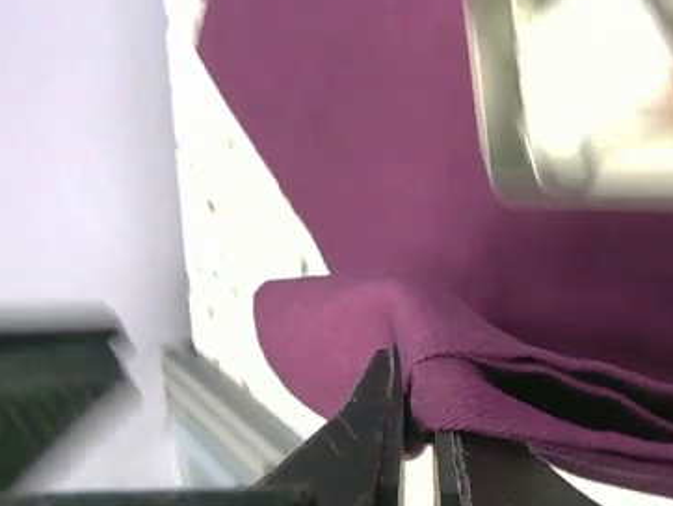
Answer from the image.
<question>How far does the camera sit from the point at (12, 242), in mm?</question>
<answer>612 mm.</answer>
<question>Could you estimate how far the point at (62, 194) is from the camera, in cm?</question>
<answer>62.4 cm.</answer>
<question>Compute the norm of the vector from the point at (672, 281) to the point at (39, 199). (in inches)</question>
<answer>19.8 in.</answer>
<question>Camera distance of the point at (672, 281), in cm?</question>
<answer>27.3 cm.</answer>
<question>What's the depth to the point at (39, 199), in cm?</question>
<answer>61.4 cm.</answer>
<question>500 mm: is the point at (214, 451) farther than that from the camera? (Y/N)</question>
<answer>Y.</answer>
